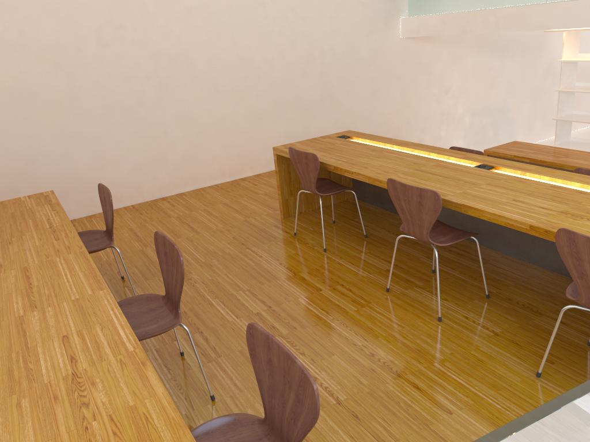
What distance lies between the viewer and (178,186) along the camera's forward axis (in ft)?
17.2

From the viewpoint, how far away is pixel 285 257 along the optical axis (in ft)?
11.6

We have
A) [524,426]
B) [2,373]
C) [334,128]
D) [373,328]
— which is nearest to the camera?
[524,426]

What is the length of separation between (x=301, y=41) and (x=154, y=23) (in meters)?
1.60

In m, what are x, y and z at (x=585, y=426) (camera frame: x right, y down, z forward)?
(0.58, 0.41, 1.02)

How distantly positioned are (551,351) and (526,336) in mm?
136

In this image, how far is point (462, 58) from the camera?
6.80m

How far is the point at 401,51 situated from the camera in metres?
6.26

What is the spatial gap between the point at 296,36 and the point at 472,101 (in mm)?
2949

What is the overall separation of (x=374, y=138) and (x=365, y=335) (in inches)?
75.6

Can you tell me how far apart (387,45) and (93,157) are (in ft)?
11.9

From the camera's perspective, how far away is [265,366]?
1457mm

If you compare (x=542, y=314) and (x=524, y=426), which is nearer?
(x=524, y=426)

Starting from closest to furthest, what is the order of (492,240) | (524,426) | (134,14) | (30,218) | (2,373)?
(524,426)
(2,373)
(30,218)
(492,240)
(134,14)

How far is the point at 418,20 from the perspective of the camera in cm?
589

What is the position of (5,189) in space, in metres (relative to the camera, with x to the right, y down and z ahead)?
(-2.52, -0.27, 4.45)

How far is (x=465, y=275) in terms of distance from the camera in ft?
10.0

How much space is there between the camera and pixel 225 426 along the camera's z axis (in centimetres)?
153

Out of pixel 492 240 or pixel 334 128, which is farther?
pixel 334 128

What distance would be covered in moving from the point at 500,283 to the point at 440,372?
911mm

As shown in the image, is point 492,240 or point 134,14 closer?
point 492,240

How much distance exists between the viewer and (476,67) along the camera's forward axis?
22.9 ft

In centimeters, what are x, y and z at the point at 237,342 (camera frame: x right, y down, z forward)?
(-30, 62, 263)
